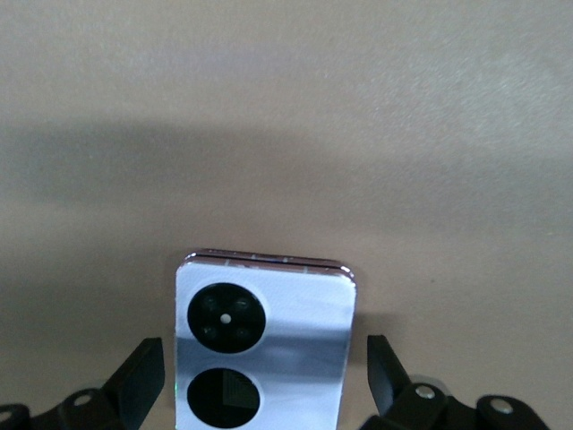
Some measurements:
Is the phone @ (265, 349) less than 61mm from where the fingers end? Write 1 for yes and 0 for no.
1
